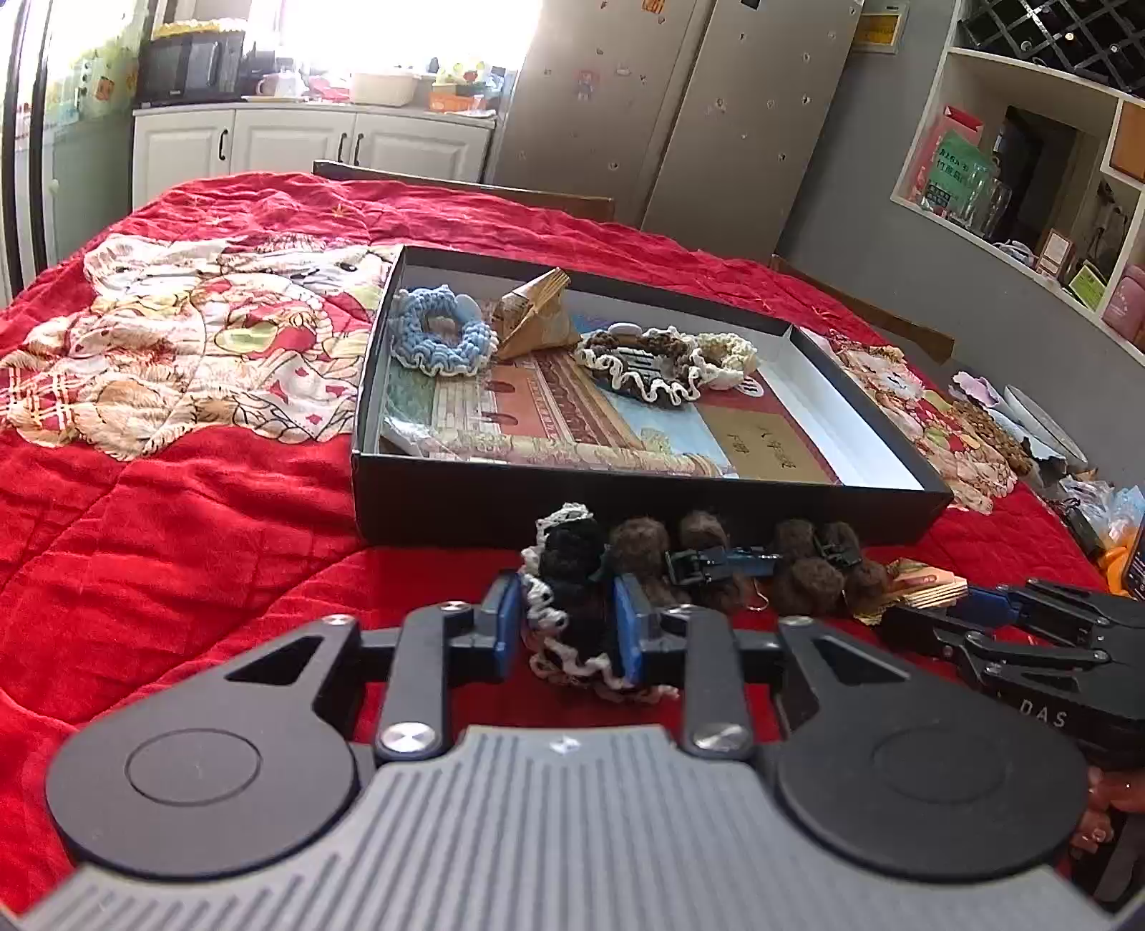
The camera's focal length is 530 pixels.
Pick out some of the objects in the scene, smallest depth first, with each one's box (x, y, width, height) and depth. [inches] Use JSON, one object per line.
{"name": "brown pom-pom hair clip", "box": [609, 511, 157, 105], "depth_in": 6.8}
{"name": "brown pom-pom hair clip", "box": [771, 518, 119, 99], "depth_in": 7.8}
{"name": "blue scrunchie", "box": [391, 285, 106, 92], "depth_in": 10.3}
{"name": "gold snack wrapper", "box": [492, 268, 88, 93], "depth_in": 11.3}
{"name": "brown and white scrunchie", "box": [574, 323, 184, 83], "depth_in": 12.8}
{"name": "wooden chair", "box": [313, 160, 302, 62], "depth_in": 28.9}
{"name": "wooden chair", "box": [768, 254, 187, 110], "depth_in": 35.0}
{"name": "white cabinet", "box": [132, 107, 103, 101], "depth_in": 48.8}
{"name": "gray refrigerator", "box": [487, 0, 375, 259], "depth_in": 49.1}
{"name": "white cabinet", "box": [231, 108, 124, 64], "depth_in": 53.3}
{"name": "white plastic container", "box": [350, 72, 70, 35], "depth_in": 55.9}
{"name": "white cabinet", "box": [344, 113, 147, 69], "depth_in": 58.5}

